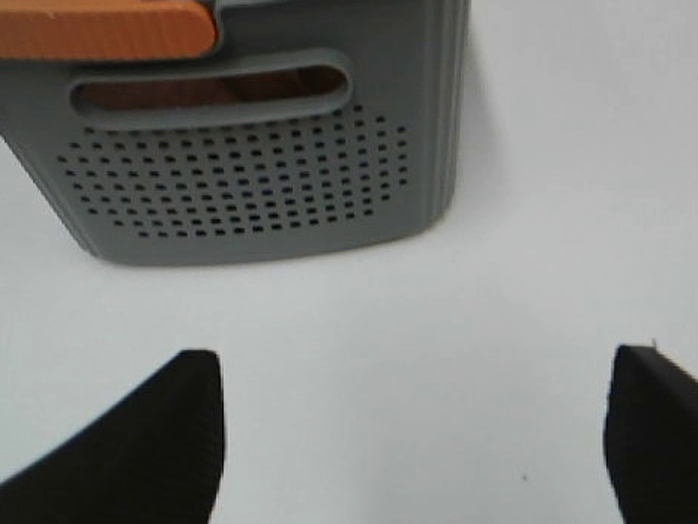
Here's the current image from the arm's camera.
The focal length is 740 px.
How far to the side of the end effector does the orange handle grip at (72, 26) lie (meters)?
0.126 meters left, approximately.
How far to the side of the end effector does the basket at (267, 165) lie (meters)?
0.069 meters left, approximately.
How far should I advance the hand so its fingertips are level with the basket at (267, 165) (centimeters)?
25.1 centimeters forward.
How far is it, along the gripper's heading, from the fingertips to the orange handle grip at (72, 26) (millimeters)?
190 millimeters ahead.
